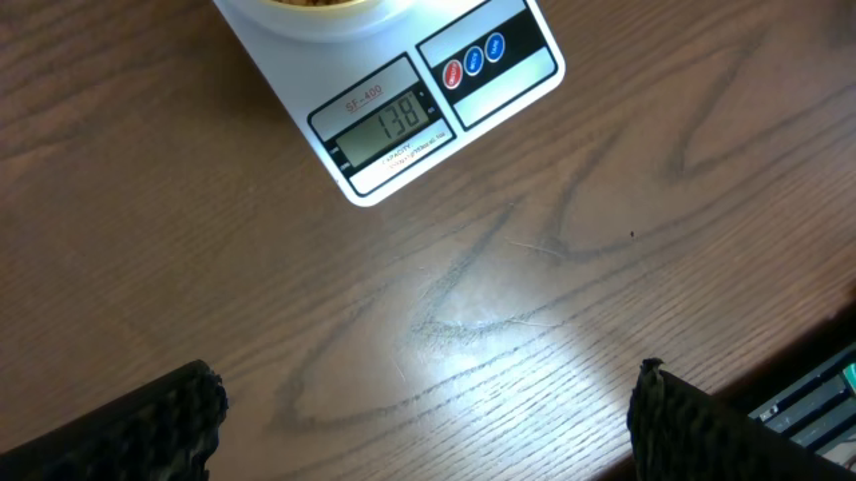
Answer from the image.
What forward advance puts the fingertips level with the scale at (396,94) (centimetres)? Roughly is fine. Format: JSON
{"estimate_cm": 19}
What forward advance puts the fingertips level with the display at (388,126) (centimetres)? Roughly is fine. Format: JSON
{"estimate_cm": 18}
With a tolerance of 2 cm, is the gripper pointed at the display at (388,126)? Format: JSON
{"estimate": false}
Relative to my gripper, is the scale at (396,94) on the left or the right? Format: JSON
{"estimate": "left"}
